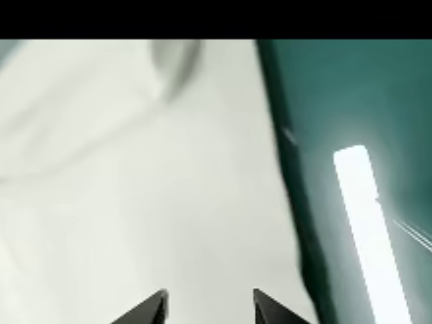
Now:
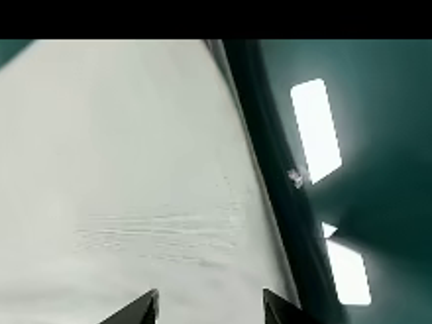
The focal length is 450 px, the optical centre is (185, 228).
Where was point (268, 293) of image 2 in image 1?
on the gripper
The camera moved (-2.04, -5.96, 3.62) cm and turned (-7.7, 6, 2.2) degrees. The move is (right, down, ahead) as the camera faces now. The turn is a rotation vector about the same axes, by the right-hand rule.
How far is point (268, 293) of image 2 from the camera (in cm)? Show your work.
In image 1: it moves with the camera, so can't triangulate
Depth by eye ≈ 16.6 cm
